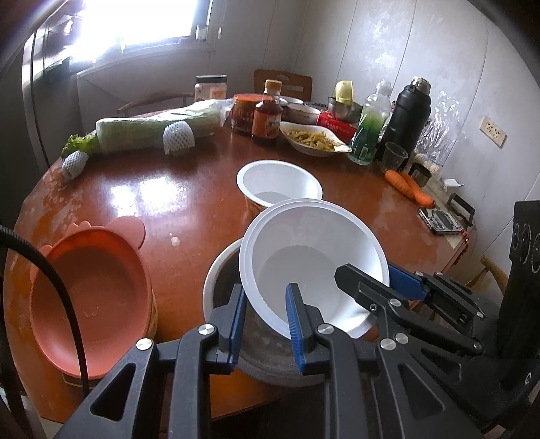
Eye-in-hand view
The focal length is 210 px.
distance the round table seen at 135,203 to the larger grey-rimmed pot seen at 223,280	20.8 centimetres.
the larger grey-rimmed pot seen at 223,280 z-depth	17.1 centimetres.
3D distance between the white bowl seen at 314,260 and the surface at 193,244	14.3 centimetres.
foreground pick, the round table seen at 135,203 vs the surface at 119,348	The surface at 119,348.
